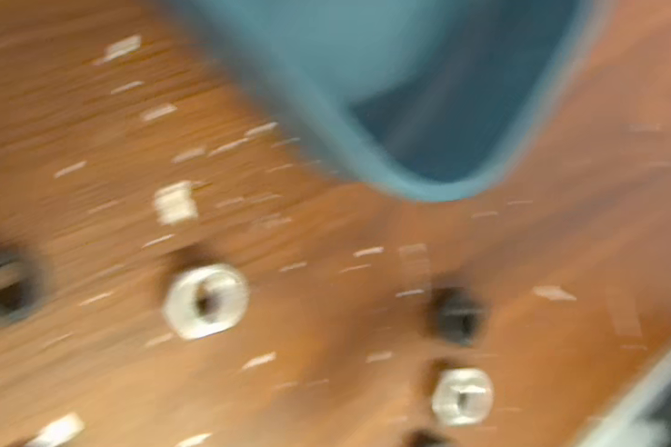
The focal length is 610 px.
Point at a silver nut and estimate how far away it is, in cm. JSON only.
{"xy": [209, 292], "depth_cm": 24.0}
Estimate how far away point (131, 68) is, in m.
0.231
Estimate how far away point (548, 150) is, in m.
0.358
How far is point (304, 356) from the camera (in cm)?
26.0
